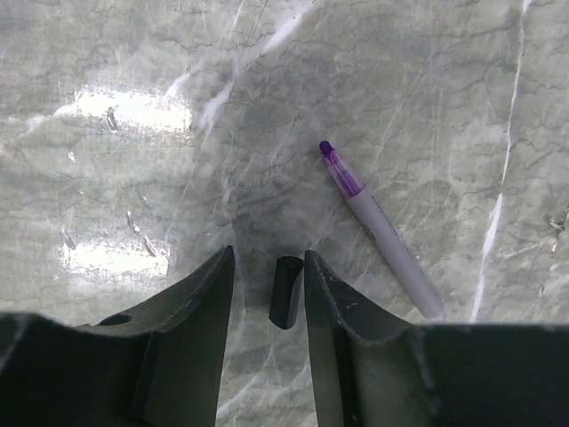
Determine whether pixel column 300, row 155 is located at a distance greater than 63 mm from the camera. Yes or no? Yes
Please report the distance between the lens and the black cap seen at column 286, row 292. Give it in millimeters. Close to 154 mm.
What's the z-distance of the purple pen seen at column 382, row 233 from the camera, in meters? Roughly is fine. Around 0.15 m.
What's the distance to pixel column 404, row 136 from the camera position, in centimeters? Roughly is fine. It's 15 cm away.
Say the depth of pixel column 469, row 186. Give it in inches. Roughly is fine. About 6 in.
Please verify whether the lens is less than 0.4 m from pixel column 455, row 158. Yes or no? Yes
